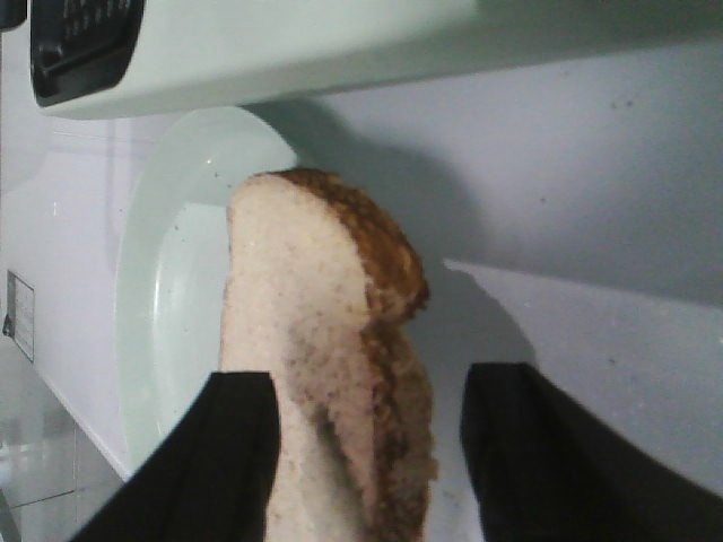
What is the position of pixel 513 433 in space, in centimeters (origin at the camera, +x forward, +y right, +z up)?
(8.7, 2.4, -2.7)

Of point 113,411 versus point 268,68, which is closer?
point 268,68

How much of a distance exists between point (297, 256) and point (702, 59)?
0.284 feet

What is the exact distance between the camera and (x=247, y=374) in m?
0.120

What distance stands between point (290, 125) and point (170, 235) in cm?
9.4

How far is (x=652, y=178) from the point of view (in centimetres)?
10.8

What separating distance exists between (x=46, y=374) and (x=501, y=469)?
0.478 meters

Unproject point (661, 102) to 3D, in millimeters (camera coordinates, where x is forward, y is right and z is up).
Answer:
(106, 57, 29)

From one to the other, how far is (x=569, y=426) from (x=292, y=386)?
65mm

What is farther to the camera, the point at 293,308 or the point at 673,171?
the point at 293,308

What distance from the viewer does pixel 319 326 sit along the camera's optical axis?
0.388 ft

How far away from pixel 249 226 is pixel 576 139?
79 mm

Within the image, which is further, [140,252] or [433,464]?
[140,252]

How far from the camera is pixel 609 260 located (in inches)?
4.49

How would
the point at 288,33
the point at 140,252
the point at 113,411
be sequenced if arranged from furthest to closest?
the point at 113,411 → the point at 140,252 → the point at 288,33

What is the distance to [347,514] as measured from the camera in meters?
0.112

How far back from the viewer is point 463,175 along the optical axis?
13.9cm

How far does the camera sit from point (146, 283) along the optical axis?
0.870ft

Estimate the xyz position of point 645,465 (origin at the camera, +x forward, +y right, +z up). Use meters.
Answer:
(0.072, 0.037, -0.027)

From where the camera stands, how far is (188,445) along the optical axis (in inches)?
3.93

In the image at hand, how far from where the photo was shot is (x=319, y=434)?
0.119 m

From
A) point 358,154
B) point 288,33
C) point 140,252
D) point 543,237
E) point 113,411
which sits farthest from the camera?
point 113,411

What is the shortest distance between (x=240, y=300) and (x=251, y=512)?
0.065 meters
